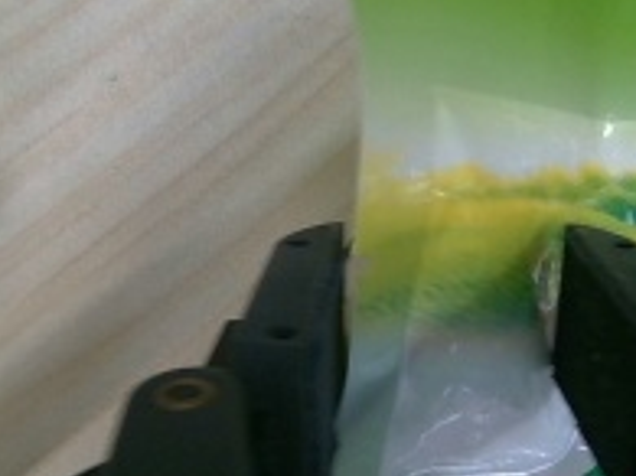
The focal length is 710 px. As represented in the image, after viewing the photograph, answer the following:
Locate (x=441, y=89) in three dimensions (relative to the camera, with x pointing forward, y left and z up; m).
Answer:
(0.091, -0.016, 0.019)

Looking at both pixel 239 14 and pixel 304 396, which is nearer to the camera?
pixel 304 396

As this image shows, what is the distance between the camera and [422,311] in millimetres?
88

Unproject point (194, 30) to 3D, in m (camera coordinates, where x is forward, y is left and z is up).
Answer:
(0.135, 0.022, 0.038)

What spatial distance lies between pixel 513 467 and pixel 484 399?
0.011m

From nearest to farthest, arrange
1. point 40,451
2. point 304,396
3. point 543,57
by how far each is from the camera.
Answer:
1. point 304,396
2. point 543,57
3. point 40,451

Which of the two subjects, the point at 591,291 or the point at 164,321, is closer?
the point at 591,291

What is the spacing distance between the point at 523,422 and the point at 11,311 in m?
0.084

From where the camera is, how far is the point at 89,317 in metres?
0.123

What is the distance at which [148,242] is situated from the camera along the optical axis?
127mm

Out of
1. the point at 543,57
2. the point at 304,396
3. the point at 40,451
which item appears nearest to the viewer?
the point at 304,396

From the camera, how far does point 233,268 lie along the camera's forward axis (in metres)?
0.128

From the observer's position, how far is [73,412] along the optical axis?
4.72 inches

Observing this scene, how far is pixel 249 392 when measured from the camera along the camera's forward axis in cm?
7.5

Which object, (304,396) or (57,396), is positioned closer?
(304,396)

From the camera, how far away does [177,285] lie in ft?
0.414

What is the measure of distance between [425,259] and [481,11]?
0.033m

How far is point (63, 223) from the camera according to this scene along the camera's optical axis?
12.6cm

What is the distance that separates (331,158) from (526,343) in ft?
0.189

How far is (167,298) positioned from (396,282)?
0.052 m

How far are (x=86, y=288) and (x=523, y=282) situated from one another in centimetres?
7.3

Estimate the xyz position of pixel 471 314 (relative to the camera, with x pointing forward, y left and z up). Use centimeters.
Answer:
(8.9, -2.0, -1.0)

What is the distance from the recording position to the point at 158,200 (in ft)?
0.422
